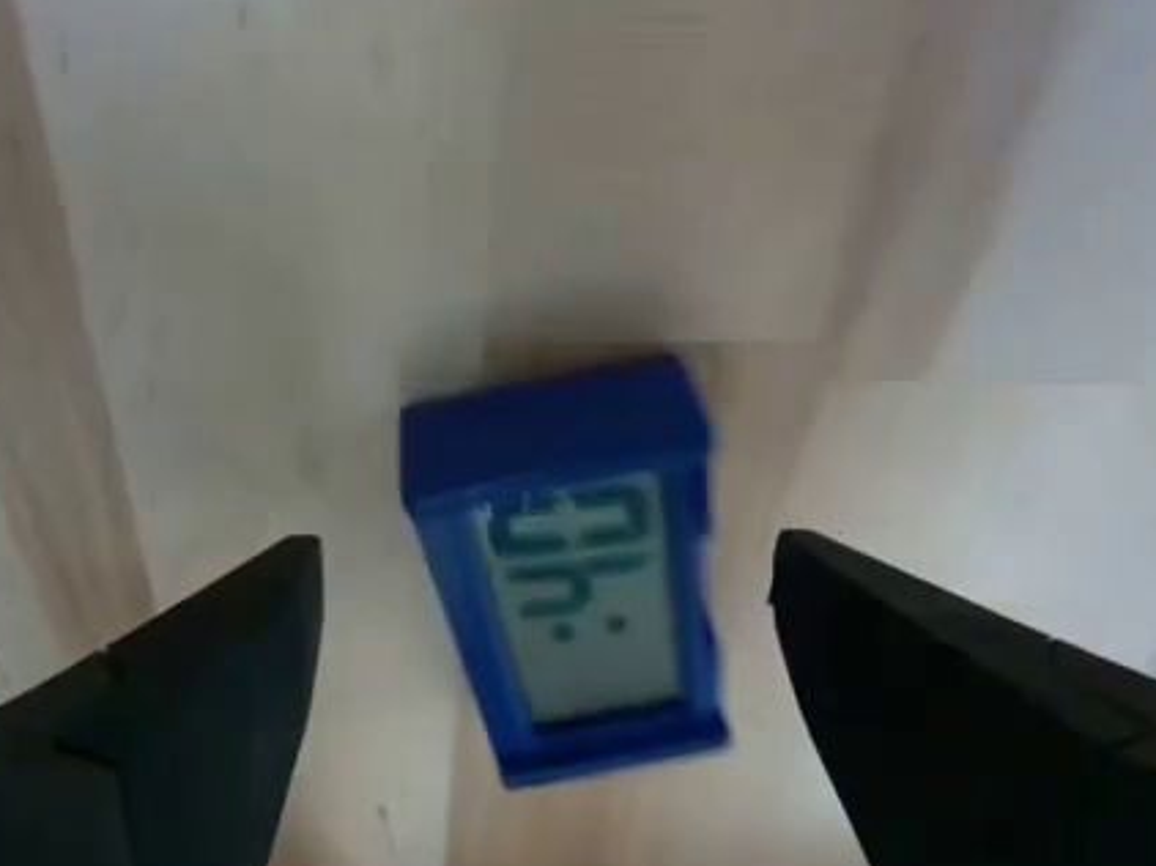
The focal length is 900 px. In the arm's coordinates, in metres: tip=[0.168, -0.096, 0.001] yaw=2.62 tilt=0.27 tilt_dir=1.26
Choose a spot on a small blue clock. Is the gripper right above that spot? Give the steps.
Small blue clock: at (576, 601)
Spot straight below the gripper: (568, 575)
Error right in the picture: about 0.002 m
Error up in the picture: about -0.005 m
Picture right, in the arm's axes = (cos(yaw), sin(yaw)) = (cos(2.62), sin(2.62)) = (-0.867, 0.498)
Picture up, in the arm's axes = (-sin(yaw), cos(yaw)) = (-0.498, -0.867)
Move = error right * picture right + error up * picture up = 0.002 * (-0.867, 0.498) + (-0.005) * (-0.498, -0.867) = (0.001, 0.005) m
New position = tip + move = (0.168, -0.096) + (0.001, 0.005) = (0.169, -0.091) m
Length of the move = sqrt(0.001^2 + 0.005^2) = 0.005 m
Lined up (within 0.02 m)? 0.005 < 0.02, so yes
